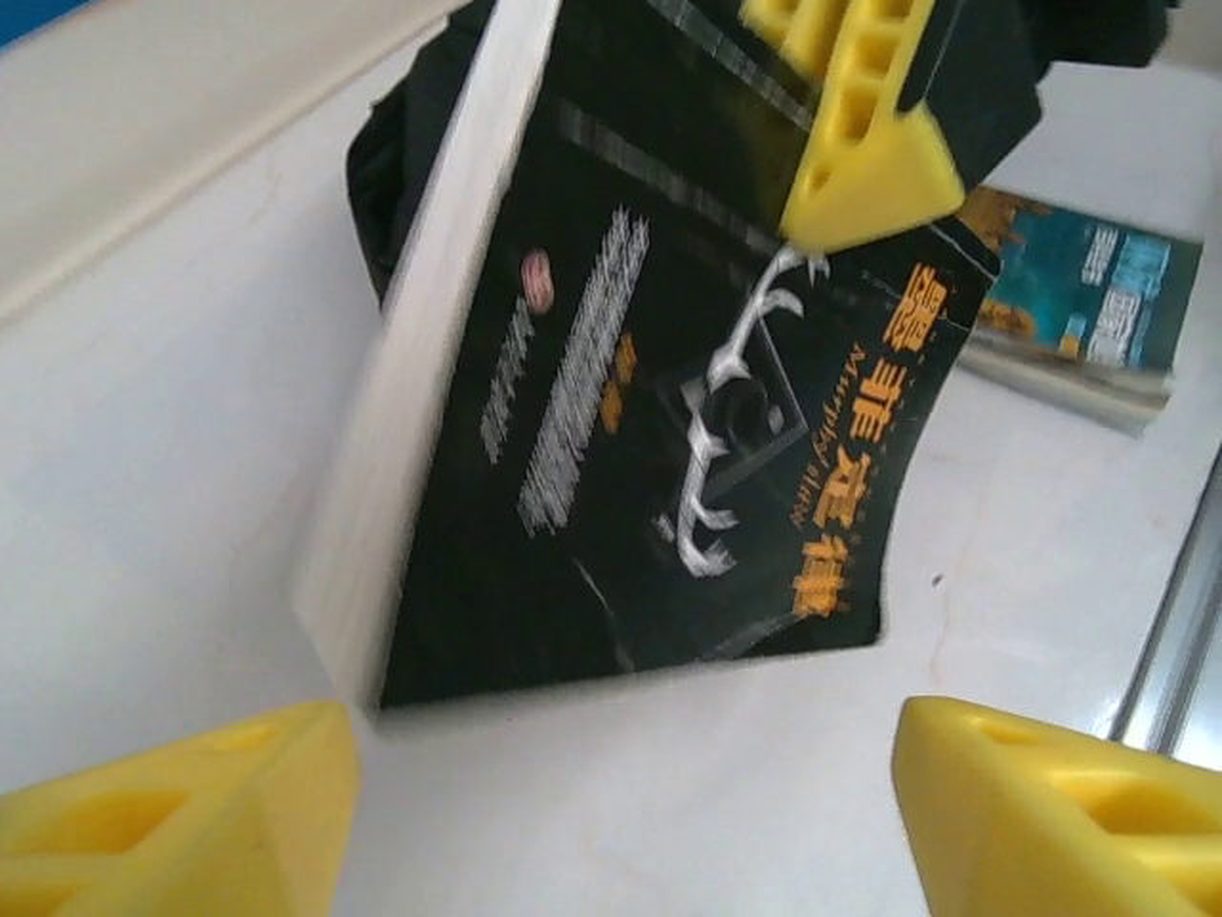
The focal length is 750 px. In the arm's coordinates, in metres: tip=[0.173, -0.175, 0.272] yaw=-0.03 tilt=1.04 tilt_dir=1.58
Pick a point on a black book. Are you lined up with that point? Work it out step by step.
Black book: pixel (638, 415)
Where the gripper would land if it went straight down: (678, 889)
Offset right in the picture ≈ 0.002 m
Offset up in the picture ≈ 0.077 m
Picture right, in the arm's axes = (cos(yaw), sin(yaw)) = (cos(-0.03), sin(-0.03)) = (1.000, -0.030)
Picture up, in the arm's axes = (-sin(yaw), cos(yaw)) = (0.030, 1.000)
Move = offset right · picture right + offset up · picture up = 0.002 · (1.000, -0.030) + 0.077 · (0.030, 1.000) = (0.004, 0.077) m
New position = tip + move = (0.173, -0.175) + (0.004, 0.077) = (0.177, -0.098) m
Distance to move = √(0.004² + 0.077²) = 0.077 m
Lined up (within 0.02 m)? 0.077 ≥ 0.02, so no
